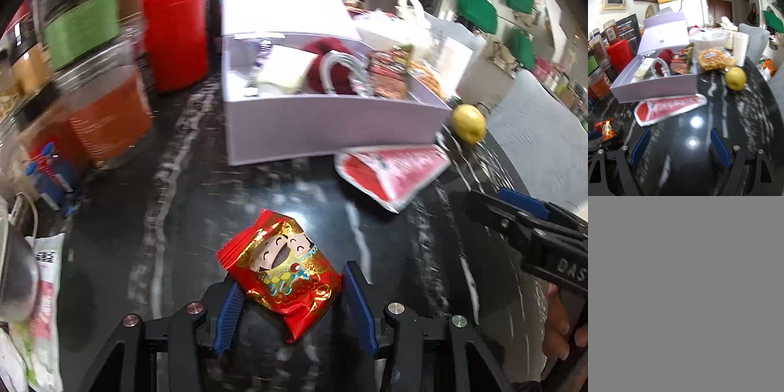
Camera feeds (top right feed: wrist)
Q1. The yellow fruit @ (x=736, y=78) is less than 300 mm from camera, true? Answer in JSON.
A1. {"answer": true}

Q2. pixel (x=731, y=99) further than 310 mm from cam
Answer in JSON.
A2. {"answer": false}

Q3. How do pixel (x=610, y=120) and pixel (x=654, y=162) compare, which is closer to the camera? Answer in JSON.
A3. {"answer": "pixel (x=654, y=162)"}

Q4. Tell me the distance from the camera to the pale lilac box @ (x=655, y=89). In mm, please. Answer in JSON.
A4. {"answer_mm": 192}

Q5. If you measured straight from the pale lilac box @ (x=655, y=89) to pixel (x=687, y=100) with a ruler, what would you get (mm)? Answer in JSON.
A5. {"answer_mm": 74}

